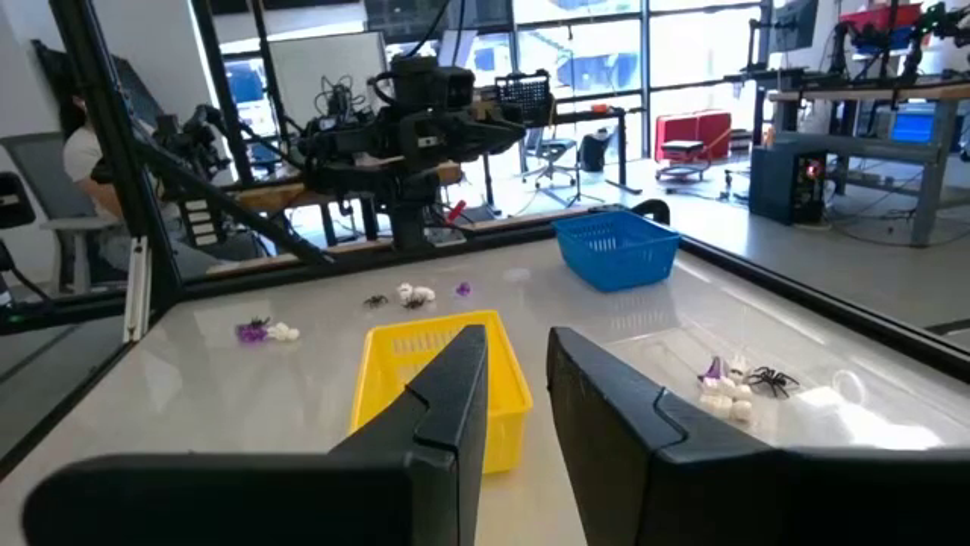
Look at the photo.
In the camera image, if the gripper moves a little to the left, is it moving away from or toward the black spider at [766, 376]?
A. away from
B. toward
A.

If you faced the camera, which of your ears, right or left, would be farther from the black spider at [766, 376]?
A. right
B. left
A.

